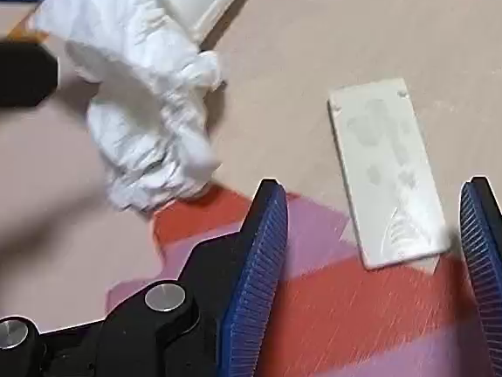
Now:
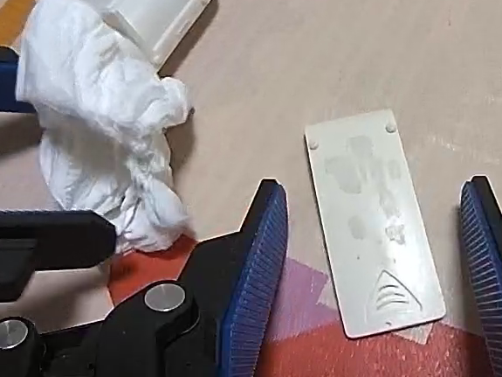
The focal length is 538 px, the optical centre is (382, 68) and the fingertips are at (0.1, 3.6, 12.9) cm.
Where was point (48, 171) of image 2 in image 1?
[97, 130]
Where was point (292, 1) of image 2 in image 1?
out of view
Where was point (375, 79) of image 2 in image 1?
[389, 56]
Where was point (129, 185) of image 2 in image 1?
[168, 137]
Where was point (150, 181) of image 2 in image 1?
[183, 129]
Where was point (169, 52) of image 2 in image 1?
[208, 31]
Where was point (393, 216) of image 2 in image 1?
[405, 164]
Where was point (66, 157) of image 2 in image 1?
[115, 114]
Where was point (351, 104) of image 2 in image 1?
[368, 75]
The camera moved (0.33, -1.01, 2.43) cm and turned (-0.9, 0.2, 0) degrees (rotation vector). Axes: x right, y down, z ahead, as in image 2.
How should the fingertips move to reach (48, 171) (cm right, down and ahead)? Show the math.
In image 1: (97, 130)
Lens distortion: too large to triangulate
Estimated depth: about 11.8 cm
Right of the camera: about -8.6 cm
Down from the camera: about 2.6 cm
Offset = (right, down, depth) - fingertips = (-8.6, 2.6, 11.8) - (0.1, 3.6, 12.9) = (-8.7, -1.0, -1.1) cm
Between the fingers? no
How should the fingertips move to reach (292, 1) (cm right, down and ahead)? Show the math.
In image 1: out of view, so can't triangulate
Estimated depth: about 17.7 cm
Right of the camera = (x - centre x) * depth / focal length = (292 - 382) * 17.7 / 538 = -3.0 cm
Down from the camera = (y - centre y) * depth / focal length = (1 - 68) * 17.7 / 538 = -2.2 cm
Offset = (right, down, depth) - fingertips = (-3.0, -2.2, 17.7) - (0.1, 3.6, 12.9) = (-3.1, -5.8, 4.8) cm
Between the fingers? no
